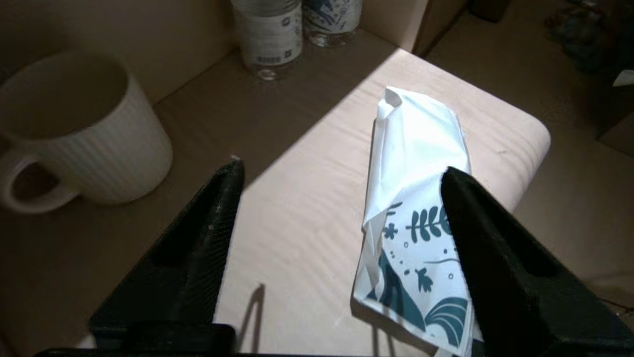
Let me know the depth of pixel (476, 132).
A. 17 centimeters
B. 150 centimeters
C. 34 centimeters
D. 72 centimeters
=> C
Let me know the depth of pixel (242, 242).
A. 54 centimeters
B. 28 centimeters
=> B
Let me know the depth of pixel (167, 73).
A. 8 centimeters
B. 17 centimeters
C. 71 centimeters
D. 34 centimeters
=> D
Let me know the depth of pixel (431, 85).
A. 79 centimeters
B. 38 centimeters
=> B
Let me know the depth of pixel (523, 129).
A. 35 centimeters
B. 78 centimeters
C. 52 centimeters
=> A
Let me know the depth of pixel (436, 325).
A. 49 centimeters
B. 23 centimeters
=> B
